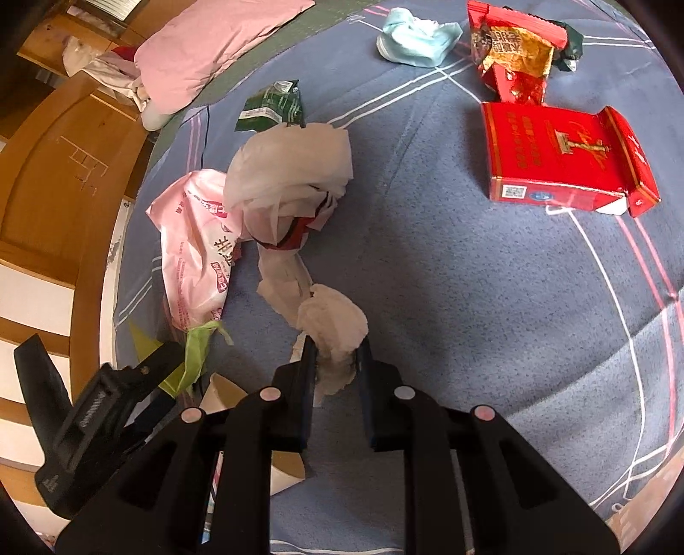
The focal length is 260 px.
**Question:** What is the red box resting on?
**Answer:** The red box is resting on a blue cloth with white and pink stripes.

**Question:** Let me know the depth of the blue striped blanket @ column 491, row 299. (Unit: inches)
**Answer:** Around 4 inches.

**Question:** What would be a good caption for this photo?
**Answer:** A black robotic gripper reaches toward crumpled tissue among wrappers and other litter on a blue striped cloth.

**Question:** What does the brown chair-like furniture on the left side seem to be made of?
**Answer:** It seems to be made of wood.

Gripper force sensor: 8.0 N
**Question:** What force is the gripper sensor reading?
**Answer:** 8.0 N

